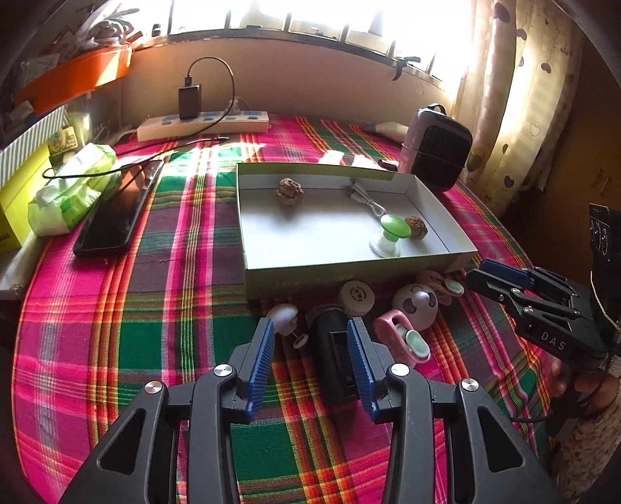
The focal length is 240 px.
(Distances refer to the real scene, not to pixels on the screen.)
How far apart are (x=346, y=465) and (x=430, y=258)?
177 millimetres

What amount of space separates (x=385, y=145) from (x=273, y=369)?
51.7cm

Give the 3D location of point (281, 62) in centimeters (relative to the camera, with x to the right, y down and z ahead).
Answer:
(-6.6, -46.6, 40.5)

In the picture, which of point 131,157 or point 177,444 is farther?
point 131,157

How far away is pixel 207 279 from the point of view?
0.175 m

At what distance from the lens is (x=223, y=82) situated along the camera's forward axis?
40.8 cm

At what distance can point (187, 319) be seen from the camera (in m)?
0.152

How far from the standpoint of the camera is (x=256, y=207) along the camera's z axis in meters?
0.237

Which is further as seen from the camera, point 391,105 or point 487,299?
point 391,105

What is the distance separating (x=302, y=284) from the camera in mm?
170

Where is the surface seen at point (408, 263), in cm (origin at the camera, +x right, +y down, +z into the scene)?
(8.2, 0.0, 18.8)

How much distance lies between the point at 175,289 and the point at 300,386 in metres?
0.118

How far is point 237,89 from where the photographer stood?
17.01 inches

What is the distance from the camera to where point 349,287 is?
0.571 ft

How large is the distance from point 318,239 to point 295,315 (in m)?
0.096

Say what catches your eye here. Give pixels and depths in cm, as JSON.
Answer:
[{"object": "black charger", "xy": [336, 349], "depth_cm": 13.8}]

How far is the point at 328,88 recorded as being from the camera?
18.79 inches
